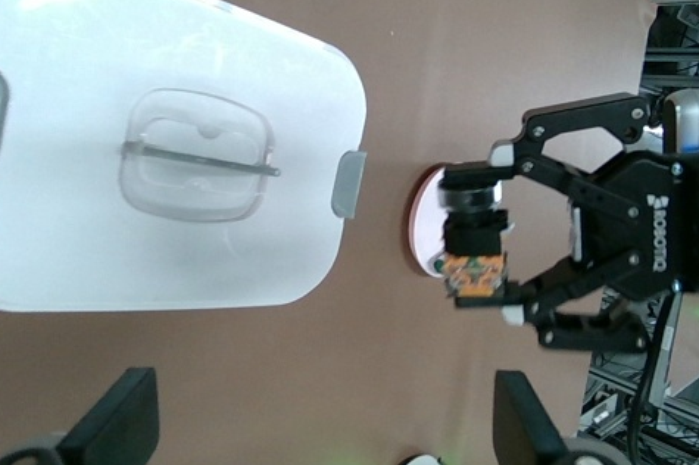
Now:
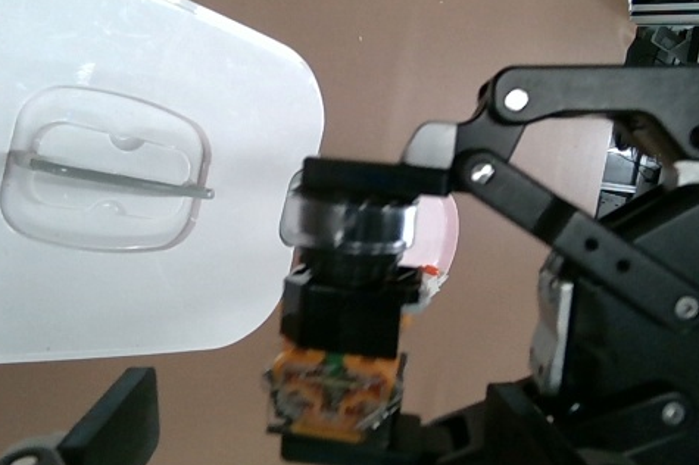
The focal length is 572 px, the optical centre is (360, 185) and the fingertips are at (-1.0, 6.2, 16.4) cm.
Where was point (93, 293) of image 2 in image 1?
[188, 255]
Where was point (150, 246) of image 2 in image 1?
[230, 217]
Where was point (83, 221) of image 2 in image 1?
[179, 197]
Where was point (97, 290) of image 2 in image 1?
[191, 253]
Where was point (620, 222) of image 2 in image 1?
[598, 176]
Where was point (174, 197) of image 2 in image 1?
[247, 176]
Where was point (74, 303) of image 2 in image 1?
[174, 263]
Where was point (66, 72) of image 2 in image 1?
[164, 78]
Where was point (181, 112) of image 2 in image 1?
[250, 106]
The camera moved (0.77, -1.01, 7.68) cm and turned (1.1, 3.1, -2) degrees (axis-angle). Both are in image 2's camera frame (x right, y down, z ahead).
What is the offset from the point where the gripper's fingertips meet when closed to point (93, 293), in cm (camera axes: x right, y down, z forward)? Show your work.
In image 1: (188, 255)
Lens distortion: small
Without the rotation = (188, 255) rotated by (-1.1, -3.1, 2) degrees = (151, 261)
Disparity in x = 151 − 93 = 58 px
Pixels from centre = 151 − 360 = -209 px
Depth = (focal length × move right − pixels from centre × move ahead) / disparity = (572 × 0.77 − (-209) × 7.68) / 58 = (440.44 − (-1605.12)) / 58 = 2045.56 / 58 = 35.3 cm
Right of the camera = (x − centre x) × depth / focal length = (93 − 360) × 35.3 / 572 = -16.5 cm
Down from the camera = (y − centre y) × depth / focal length = (293 − 185) × 35.3 / 572 = 6.7 cm
From the fingertips = (right, down, depth) − fingertips = (-16.5, 6.7, 35.3) − (-1.0, 6.2, 16.4) = (-15.5, 0.5, 18.9) cm
Between the fingers? no
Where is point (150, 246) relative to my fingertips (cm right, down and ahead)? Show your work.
In image 1: (230, 217)
Lens distortion: small
Without the rotation = (230, 217) rotated by (-1.1, -3.1, 2) degrees = (196, 223)
Disparity in x = 196 − 150 = 46 px
Pixels from centre = 196 − 360 = -164 px
Depth = (focal length × move right − pixels from centre × move ahead) / disparity = (572 × 0.77 − (-164) × 7.68) / 46 = (440.44 − (-1259.52)) / 46 = 1699.96 / 46 = 37.0 cm
Right of the camera = (x − centre x) × depth / focal length = (150 − 360) × 37.0 / 572 = -13.6 cm
Down from the camera = (y − centre y) × depth / focal length = (246 − 185) × 37.0 / 572 = 3.9 cm
From the fingertips = (right, down, depth) − fingertips = (-13.6, 3.9, 37.0) − (-1.0, 6.2, 16.4) = (-12.6, -2.3, 20.6) cm
Between the fingers? no
